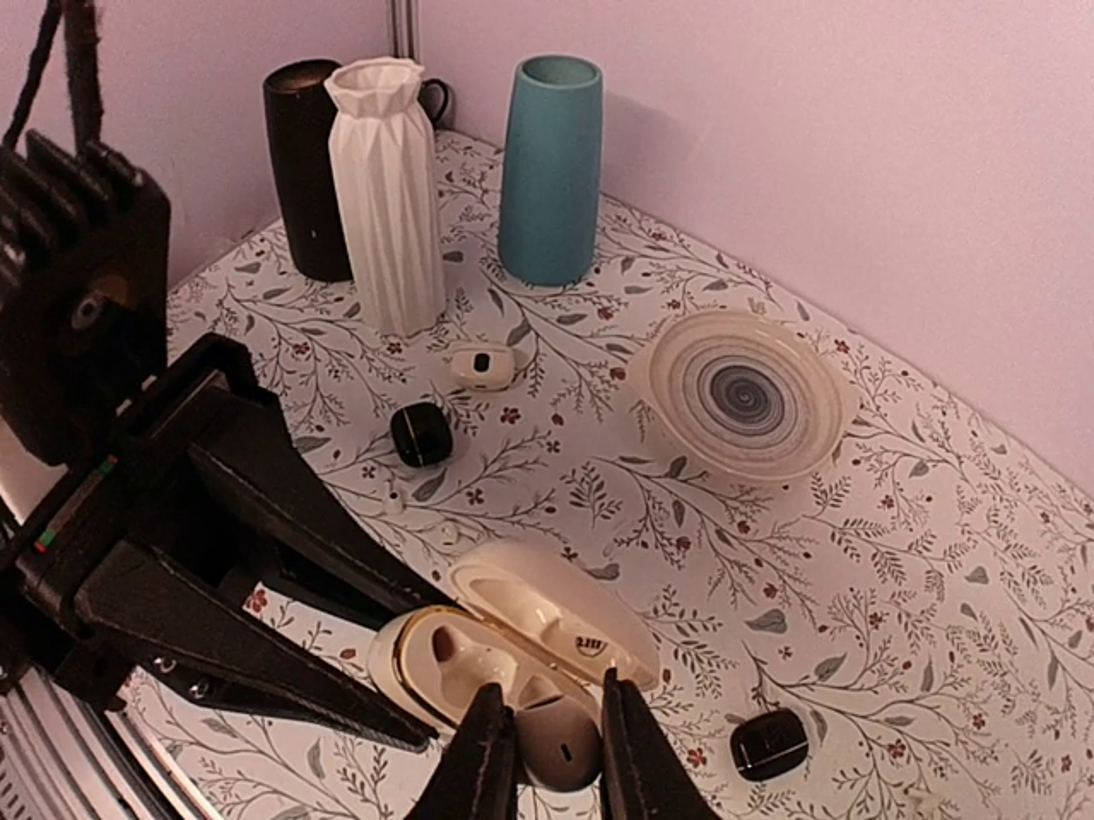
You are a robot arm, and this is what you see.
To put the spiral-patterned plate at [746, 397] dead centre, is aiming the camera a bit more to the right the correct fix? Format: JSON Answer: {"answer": "yes"}
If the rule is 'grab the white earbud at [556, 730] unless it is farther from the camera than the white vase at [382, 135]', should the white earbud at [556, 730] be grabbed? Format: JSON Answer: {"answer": "yes"}
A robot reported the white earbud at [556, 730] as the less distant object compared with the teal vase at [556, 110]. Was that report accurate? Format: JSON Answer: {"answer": "yes"}
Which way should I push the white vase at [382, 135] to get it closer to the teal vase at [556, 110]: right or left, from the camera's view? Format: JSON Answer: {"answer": "right"}
